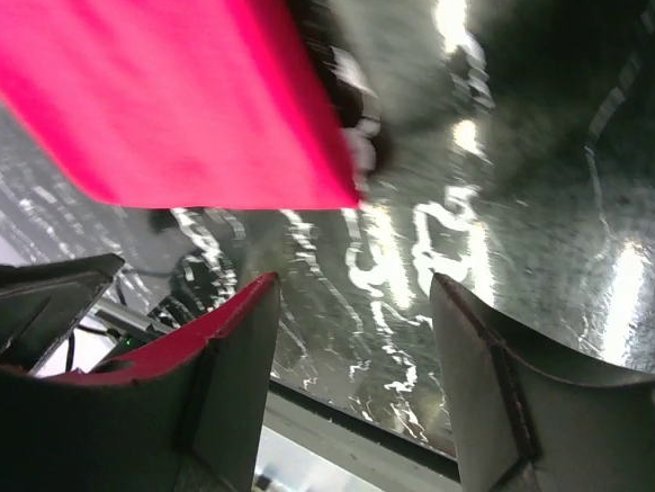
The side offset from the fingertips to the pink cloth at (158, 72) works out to 7.4 cm to the left.
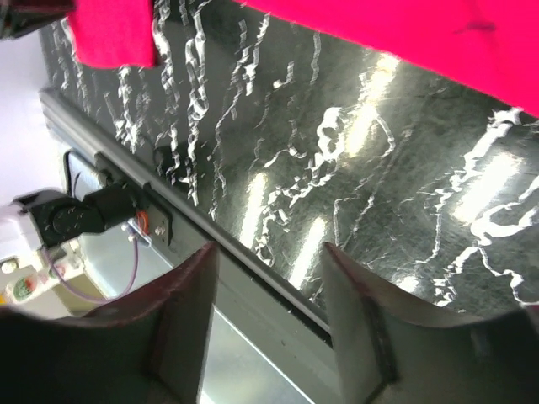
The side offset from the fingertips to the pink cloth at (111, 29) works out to 18.8 cm to the left.
